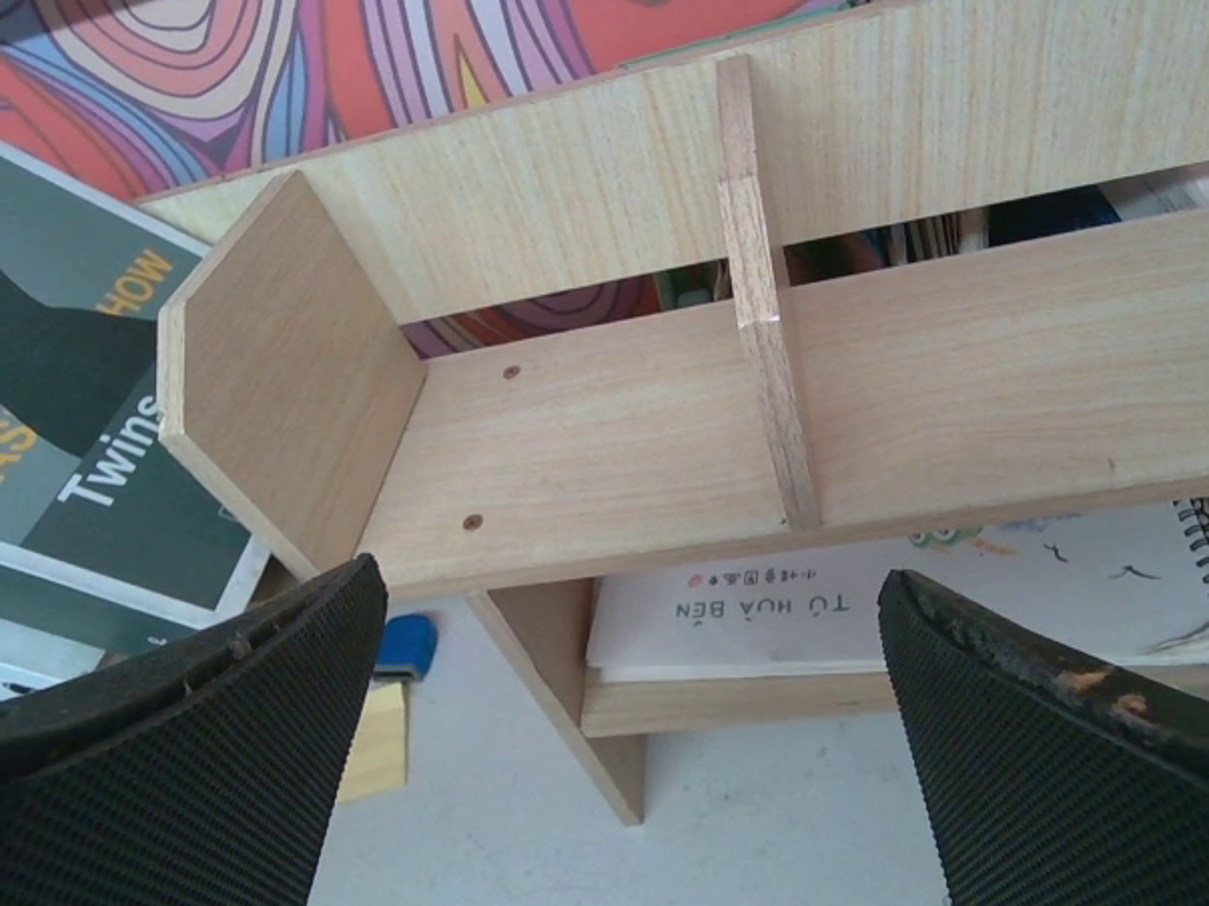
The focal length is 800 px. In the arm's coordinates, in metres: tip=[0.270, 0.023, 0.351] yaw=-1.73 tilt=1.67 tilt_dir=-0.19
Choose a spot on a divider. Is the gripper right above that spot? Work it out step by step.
Divider: at (758, 275)
Where the gripper would land: (728, 808)
Gap right in the picture: about 0.034 m
Gap up in the picture: about 0.099 m
Picture right, in the arm's axes = (cos(yaw), sin(yaw)) = (cos(-1.73), sin(-1.73)) = (-0.159, -0.987)
Picture up, in the arm's axes = (-sin(yaw), cos(yaw)) = (0.987, -0.159)
Move = gap right * picture right + gap up * picture up = 0.034 * (-0.159, -0.987) + 0.099 * (0.987, -0.159) = (0.092, -0.049) m
Goal = tip + move = (0.270, 0.023) + (0.092, -0.049) = (0.362, -0.026) m
Distance to move = sqrt(0.092^2 + (-0.049)^2) = 0.104 m
Lined up (within 0.02 m)? 0.104 >= 0.02, so no
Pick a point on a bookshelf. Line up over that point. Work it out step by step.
Bookshelf: at (1093, 369)
Where the gripper would land: (728, 808)
Gap right in the picture: about 0.146 m
Gap up in the picture: about 0.142 m
Picture right, in the arm's axes = (cos(yaw), sin(yaw)) = (cos(-1.73), sin(-1.73)) = (-0.159, -0.987)
Picture up, in the arm's axes = (-sin(yaw), cos(yaw)) = (0.987, -0.159)
Move = gap right * picture right + gap up * picture up = 0.146 * (-0.159, -0.987) + 0.142 * (0.987, -0.159) = (0.117, -0.167) m
Goal = tip + move = (0.270, 0.023) + (0.117, -0.167) = (0.387, -0.144) m
Distance to move = sqrt(0.117^2 + (-0.167)^2) = 0.204 m
Lined up before moving (within 0.02 m)? 0.204 >= 0.02, so no
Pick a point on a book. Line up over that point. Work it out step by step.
Book: at (1133, 586)
Where the gripper would land: (728, 808)
Gap right in the picture: about 0.167 m
Gap up in the picture: about 0.121 m
Picture right, in the arm's axes = (cos(yaw), sin(yaw)) = (cos(-1.73), sin(-1.73)) = (-0.159, -0.987)
Picture up, in the arm's axes = (-sin(yaw), cos(yaw)) = (0.987, -0.159)
Move = gap right * picture right + gap up * picture up = 0.167 * (-0.159, -0.987) + 0.121 * (0.987, -0.159) = (0.093, -0.184) m
Goal = tip + move = (0.270, 0.023) + (0.093, -0.184) = (0.363, -0.161) m
Distance to move = sqrt(0.093^2 + (-0.184)^2) = 0.206 m
Lined up before moving (within 0.02 m)? 0.206 >= 0.02, so no
